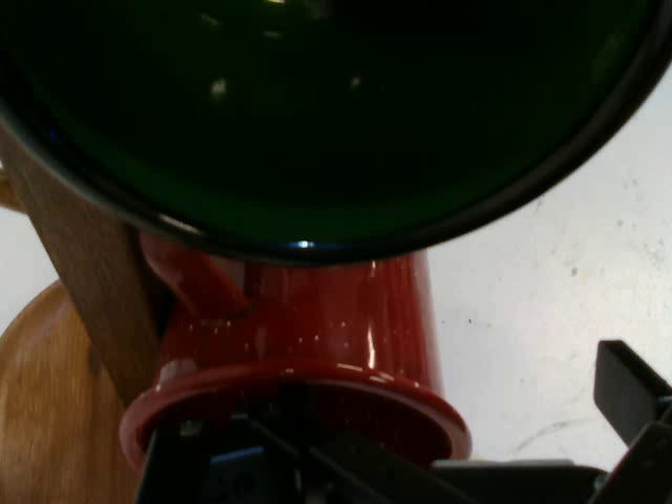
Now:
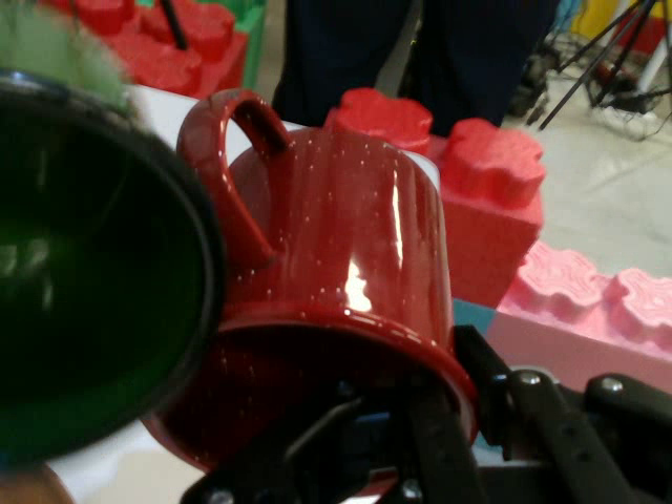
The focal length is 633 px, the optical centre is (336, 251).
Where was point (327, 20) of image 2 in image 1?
out of view
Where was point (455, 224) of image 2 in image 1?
out of view
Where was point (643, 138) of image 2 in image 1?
out of view
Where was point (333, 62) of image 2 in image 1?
out of view
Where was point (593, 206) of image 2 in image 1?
out of view
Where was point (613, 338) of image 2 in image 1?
out of view
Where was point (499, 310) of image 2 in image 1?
out of view
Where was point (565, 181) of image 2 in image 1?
out of view
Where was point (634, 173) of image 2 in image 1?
out of view
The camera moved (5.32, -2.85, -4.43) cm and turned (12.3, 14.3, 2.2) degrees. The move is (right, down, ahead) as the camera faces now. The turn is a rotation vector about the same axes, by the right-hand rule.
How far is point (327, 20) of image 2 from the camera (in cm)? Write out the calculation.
In image 1: out of view, so can't triangulate
Depth ≈ 91.8 cm
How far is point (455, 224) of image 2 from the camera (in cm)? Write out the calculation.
In image 1: out of view, so can't triangulate
Depth ≈ 76.9 cm
